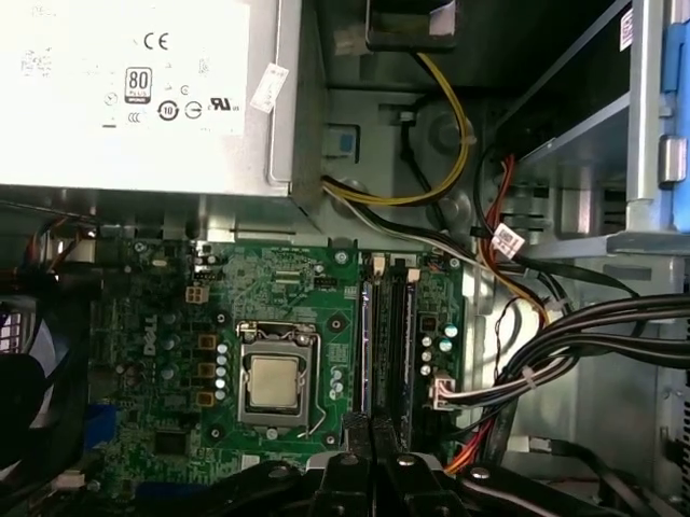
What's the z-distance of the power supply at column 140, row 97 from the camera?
14 centimeters.
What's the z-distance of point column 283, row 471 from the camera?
10 centimeters.
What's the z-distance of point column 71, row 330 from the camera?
22 centimeters.
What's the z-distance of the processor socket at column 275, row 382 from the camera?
27 centimeters.
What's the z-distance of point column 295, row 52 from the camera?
14 centimeters.
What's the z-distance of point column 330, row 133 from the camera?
29 centimeters.
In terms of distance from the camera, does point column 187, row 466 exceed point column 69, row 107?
Yes.
